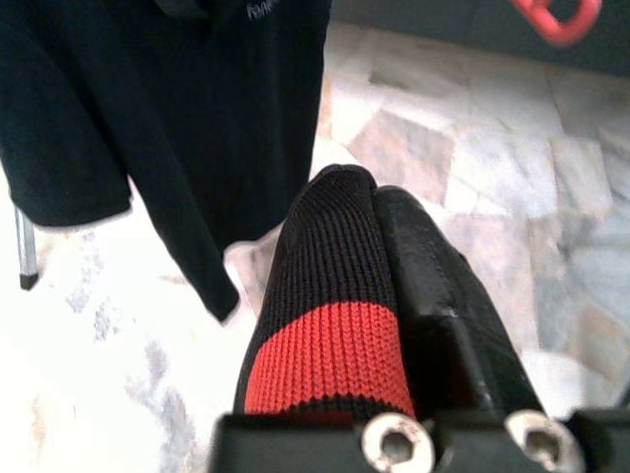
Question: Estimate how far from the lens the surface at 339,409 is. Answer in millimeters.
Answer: 65

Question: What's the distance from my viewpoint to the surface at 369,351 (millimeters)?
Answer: 70

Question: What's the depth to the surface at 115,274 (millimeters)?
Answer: 861

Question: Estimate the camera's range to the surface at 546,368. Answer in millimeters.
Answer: 773

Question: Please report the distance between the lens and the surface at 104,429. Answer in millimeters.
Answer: 686

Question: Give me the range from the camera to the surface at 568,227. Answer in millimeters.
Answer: 949

